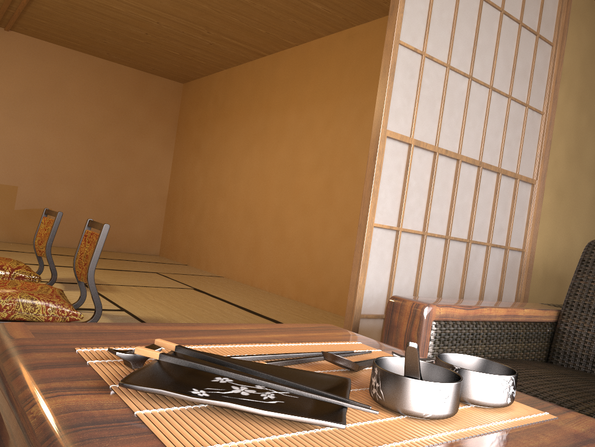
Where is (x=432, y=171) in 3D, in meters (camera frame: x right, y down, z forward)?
(0.47, -0.22, 1.80)

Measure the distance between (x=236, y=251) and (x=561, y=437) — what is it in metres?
5.35

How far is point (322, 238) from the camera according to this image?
4.58 meters

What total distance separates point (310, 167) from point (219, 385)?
4444 millimetres

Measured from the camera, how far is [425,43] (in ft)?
5.64

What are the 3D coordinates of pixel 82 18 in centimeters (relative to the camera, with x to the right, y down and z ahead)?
(-223, -223, 535)

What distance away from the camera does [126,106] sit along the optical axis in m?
6.97

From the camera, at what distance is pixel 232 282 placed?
5.49 metres

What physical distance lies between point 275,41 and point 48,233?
115 inches

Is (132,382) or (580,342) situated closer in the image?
(132,382)

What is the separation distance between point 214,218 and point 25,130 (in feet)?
8.36

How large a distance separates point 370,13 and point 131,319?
3.06m

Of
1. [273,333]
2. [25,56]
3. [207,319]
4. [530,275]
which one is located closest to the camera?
[273,333]

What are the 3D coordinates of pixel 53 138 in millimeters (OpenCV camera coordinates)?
(-3063, -1199, 6474)

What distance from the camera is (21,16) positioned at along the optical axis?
5.53 metres

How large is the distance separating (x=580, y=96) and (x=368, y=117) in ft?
6.55

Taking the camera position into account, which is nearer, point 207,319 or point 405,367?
point 405,367

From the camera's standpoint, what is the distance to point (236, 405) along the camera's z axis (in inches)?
15.2

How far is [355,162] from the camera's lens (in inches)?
171

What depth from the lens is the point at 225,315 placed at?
3.54 metres

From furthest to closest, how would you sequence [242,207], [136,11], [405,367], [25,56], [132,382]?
[25,56] → [242,207] → [136,11] → [405,367] → [132,382]

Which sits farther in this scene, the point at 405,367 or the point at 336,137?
the point at 336,137

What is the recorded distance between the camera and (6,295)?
243 centimetres
